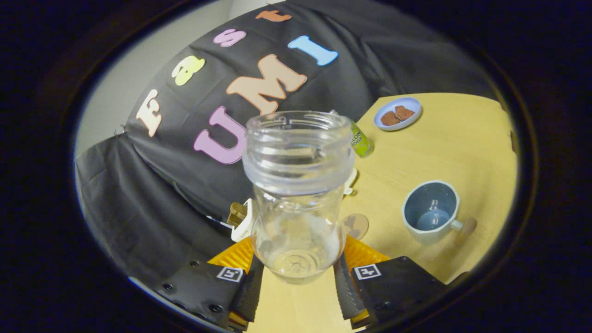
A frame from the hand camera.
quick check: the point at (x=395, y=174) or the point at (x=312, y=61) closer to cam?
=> Of the point at (x=395, y=174) and the point at (x=312, y=61), the one in front from the camera's view is the point at (x=395, y=174).
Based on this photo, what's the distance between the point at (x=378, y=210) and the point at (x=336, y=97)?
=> A string stretched from the point at (x=378, y=210) to the point at (x=336, y=97) would measure 67.1 cm.
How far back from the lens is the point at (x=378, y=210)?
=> The z-distance from the camera to the point at (x=378, y=210) is 30.0 cm.
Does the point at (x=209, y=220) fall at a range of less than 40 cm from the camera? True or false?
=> false
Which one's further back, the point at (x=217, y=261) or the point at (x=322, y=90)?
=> Measured from the camera, the farther of the point at (x=217, y=261) and the point at (x=322, y=90) is the point at (x=322, y=90).
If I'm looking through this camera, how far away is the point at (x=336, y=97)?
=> Looking through the camera, the point at (x=336, y=97) is about 68.7 cm away.
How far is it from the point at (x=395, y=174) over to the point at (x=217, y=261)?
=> Straight-line distance, the point at (x=395, y=174) to the point at (x=217, y=261): 39.7 cm.
